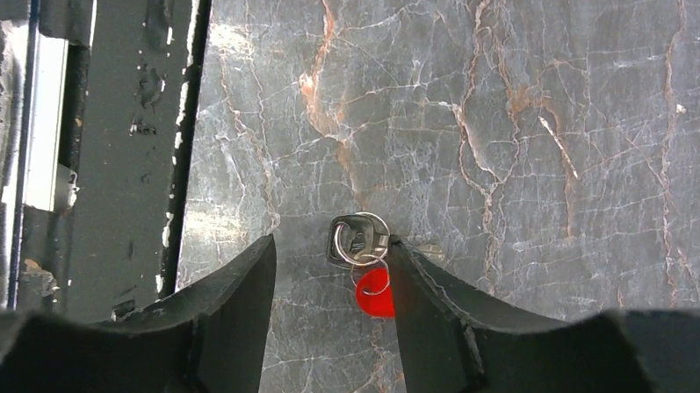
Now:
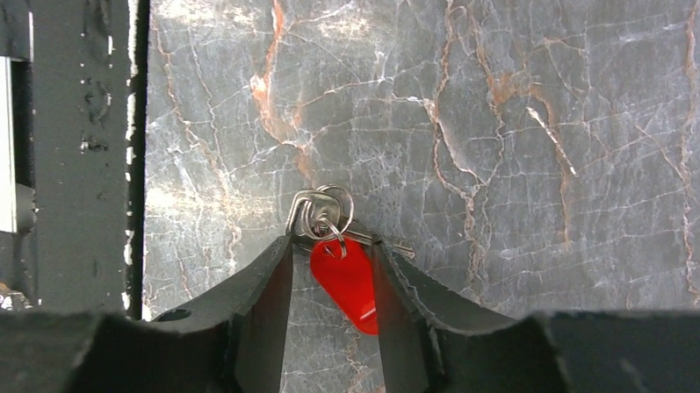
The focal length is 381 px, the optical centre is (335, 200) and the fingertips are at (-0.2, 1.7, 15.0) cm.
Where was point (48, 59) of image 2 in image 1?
[107, 44]
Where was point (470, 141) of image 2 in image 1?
[490, 144]
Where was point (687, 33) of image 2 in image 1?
[665, 64]
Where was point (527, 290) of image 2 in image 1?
[535, 280]
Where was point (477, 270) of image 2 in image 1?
[492, 261]
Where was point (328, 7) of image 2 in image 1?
[374, 18]
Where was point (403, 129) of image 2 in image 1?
[433, 130]
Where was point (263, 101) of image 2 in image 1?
[310, 97]
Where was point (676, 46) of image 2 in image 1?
[657, 73]
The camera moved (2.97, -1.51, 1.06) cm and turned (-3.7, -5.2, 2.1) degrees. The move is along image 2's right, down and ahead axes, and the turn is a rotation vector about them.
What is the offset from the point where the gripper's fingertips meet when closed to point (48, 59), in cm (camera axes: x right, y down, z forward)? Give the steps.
Match in image 1: (107, 44)
Lens distortion: small
With the camera's turn undone = (107, 44) rotated by (3.7, 5.2, -2.1) degrees = (140, 31)
Parallax in x = 140 − 48 = 92 px
Pixels from centre = 140 − 335 = -195 px
Depth = (focal length × move right − pixels from centre × move ahead) ÷ parallax = (381 × 2.97 − (-195) × 1.06) ÷ 92 = (1131.57 − (-206.7)) ÷ 92 = 1338.27 ÷ 92 = 14.5 cm
Right of the camera = (x − centre x) × depth ÷ focal length = (48 − 335) × 14.5 ÷ 381 = -10.9 cm
Down from the camera = (y − centre y) × depth ÷ focal length = (59 − 200) × 14.5 ÷ 381 = -5.4 cm
From the fingertips = (right, down, depth) − fingertips = (-10.9, -5.4, 14.5) − (-0.2, 1.7, 15.0) = (-10.7, -7.1, -0.5) cm
If I closed now, would that point be between the fingertips? no
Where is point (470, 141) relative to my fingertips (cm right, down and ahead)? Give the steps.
Match in image 1: (490, 144)
Lens distortion: small
With the camera's turn undone = (490, 144) rotated by (3.7, 5.2, -2.1) degrees = (531, 109)
Parallax in x = 531 − 470 = 61 px
Pixels from centre = 531 − 335 = 196 px
Depth = (focal length × move right − pixels from centre × move ahead) ÷ parallax = (381 × 2.97 − 196 × 1.06) ÷ 61 = (1131.57 − 207.76) ÷ 61 = 923.81 ÷ 61 = 15.1 cm
Right of the camera = (x − centre x) × depth ÷ focal length = (470 − 335) × 15.1 ÷ 381 = 5.4 cm
Down from the camera = (y − centre y) × depth ÷ focal length = (141 − 200) × 15.1 ÷ 381 = -2.3 cm
From the fingertips = (right, down, depth) − fingertips = (5.4, -2.3, 15.1) − (-0.2, 1.7, 15.0) = (5.6, -4.0, 0.1) cm
If I closed now, would that point be between the fingertips? no
